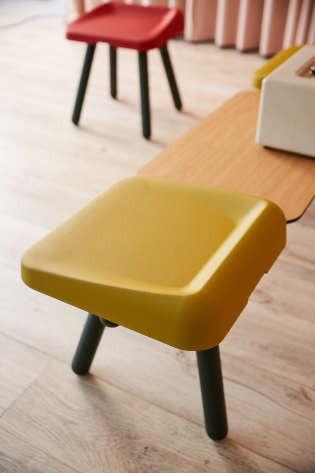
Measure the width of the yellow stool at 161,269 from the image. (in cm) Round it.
44
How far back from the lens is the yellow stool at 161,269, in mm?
1357
